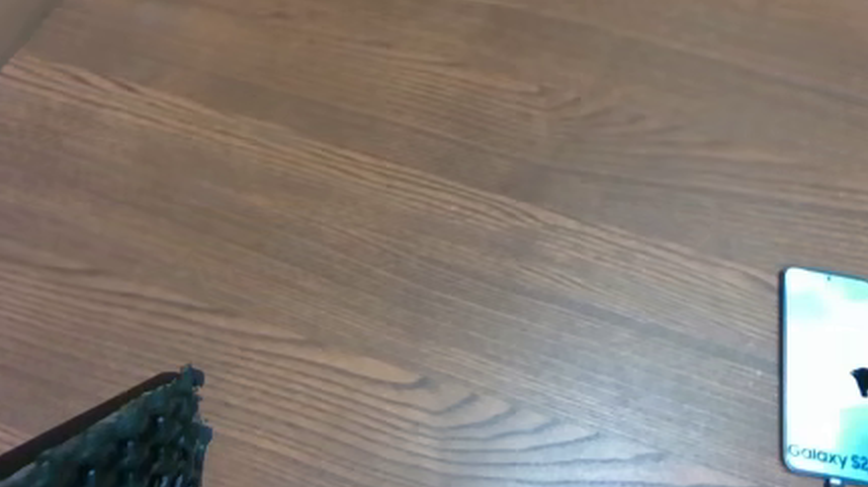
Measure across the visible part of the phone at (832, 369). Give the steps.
Actual span: about 15.7 cm
Edge pixels: (832, 273), (832, 477)
Span in pixels = 477 - 273 = 204 px
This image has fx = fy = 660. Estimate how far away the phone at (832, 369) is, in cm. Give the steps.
Depth = focal length * actual span / span in pixels = 660 * 15.7 / 204 = 50.8 cm
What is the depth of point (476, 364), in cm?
49.3
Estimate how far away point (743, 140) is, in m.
0.605
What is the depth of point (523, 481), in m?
0.457
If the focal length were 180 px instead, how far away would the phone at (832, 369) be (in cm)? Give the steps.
Depth = focal length * actual span / span in pixels = 180 * 15.7 / 204 = 13.9 cm
